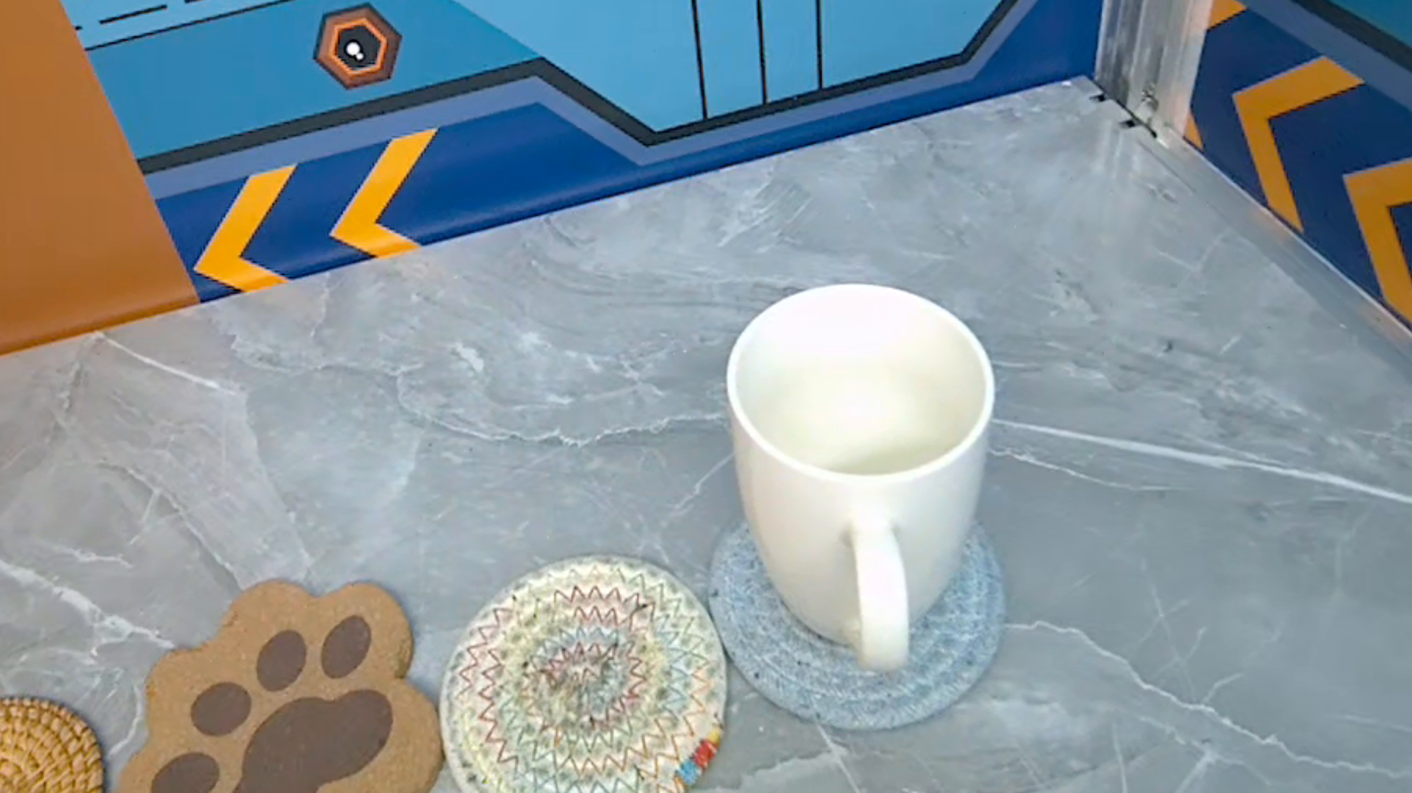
Depth reading at the plain white cup at x=863, y=377?
[1] 0.38 m [2] 0.27 m
-> [1]
What's the spatial distance between the paw coaster at x=288, y=762 and the pale-blue coaster at x=800, y=670?
[1] 0.19 m [2] 0.41 m [3] 0.09 m [4] 0.88 m
-> [1]
How wide is the plain white cup at x=863, y=377, so I know how far to open the claw?
[1] 0.10 m [2] 0.07 m [3] 0.14 m
-> [2]
depth from camera for the pale-blue coaster at x=800, y=670
[1] 0.13 m [2] 0.22 m [3] 0.37 m
-> [3]
